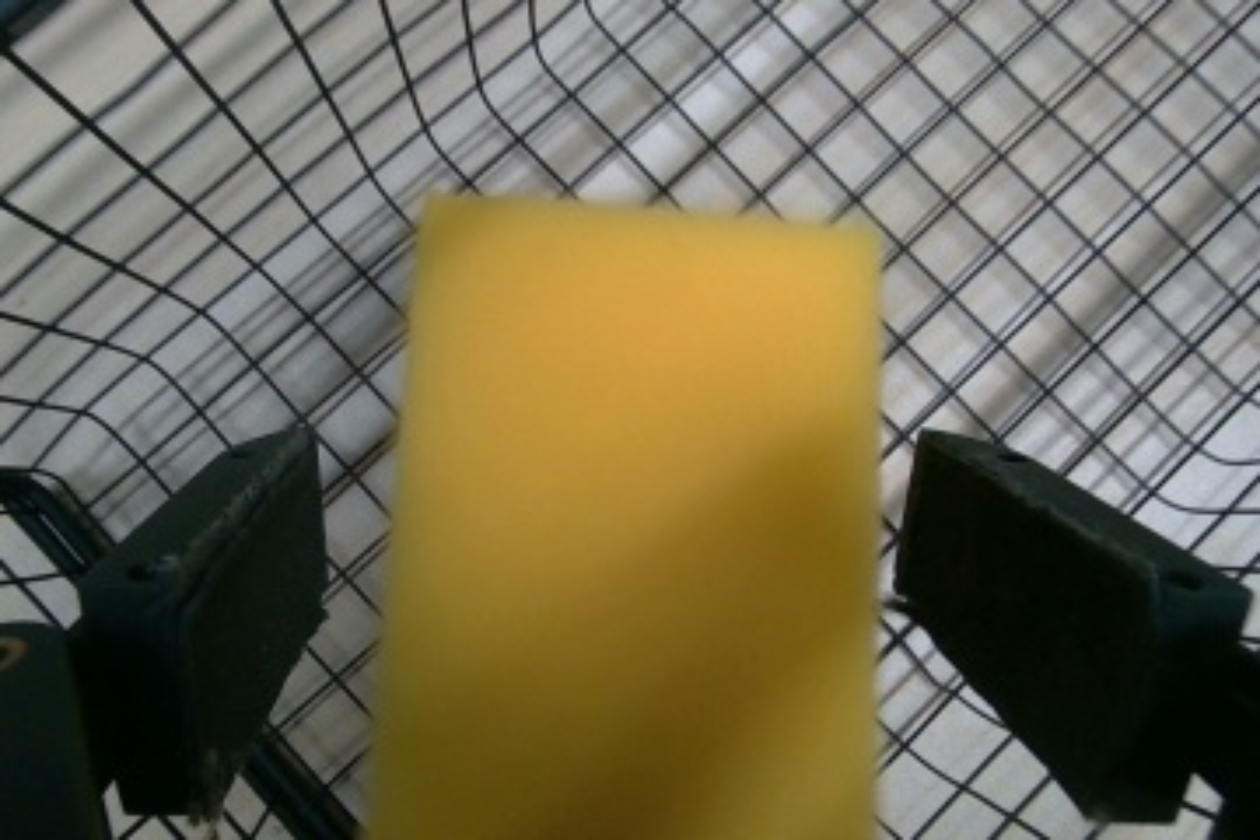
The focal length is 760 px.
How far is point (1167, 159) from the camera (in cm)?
14.6
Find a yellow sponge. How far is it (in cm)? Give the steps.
Pixel: (631, 635)
Endpoints: (397, 517), (876, 523)
Apparent size = √((876 − 397)² + (523 − 517)²) = 479 px
Physical size ≈ 6.8 cm
Distance = focal length × physical size / apparent size = 760 × 6.8 / 479 = 10.8 cm
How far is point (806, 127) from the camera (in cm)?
14.5
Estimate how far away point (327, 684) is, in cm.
13.3
